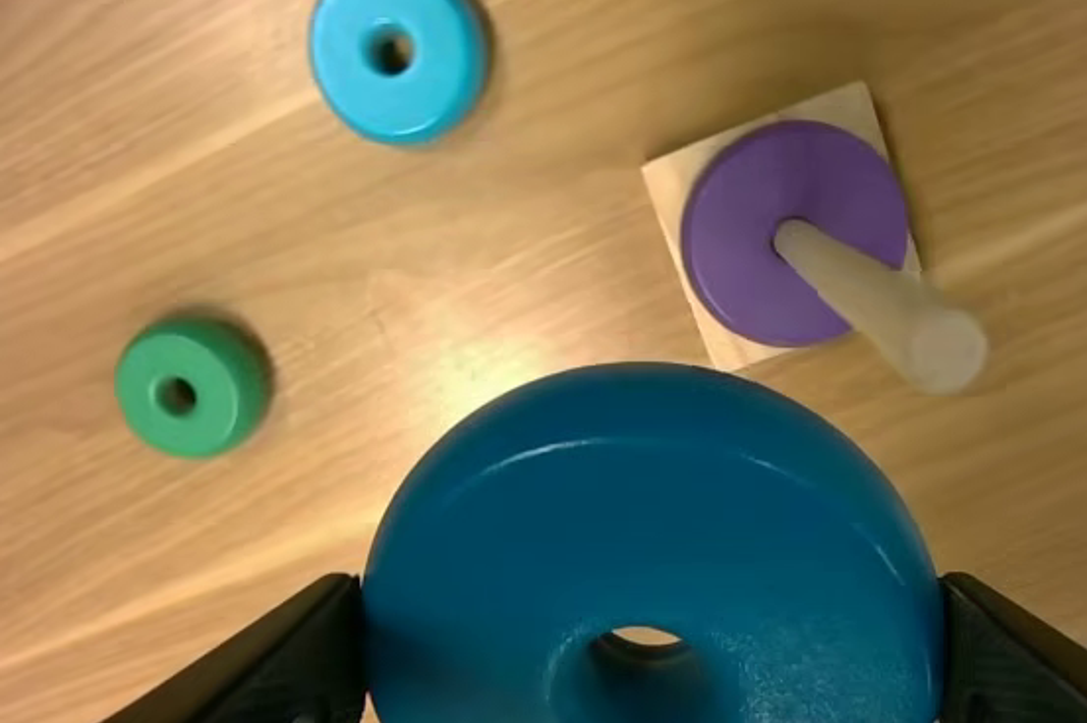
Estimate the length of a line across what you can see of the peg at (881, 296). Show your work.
Real span ≈ 1.5 cm
Edge pixels: (856, 331), (902, 269)
Span in the image = √((902 - 856)² + (331 - 269)²) = 77 px
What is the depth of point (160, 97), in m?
0.29
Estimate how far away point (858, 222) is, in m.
0.26
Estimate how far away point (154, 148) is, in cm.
29.8
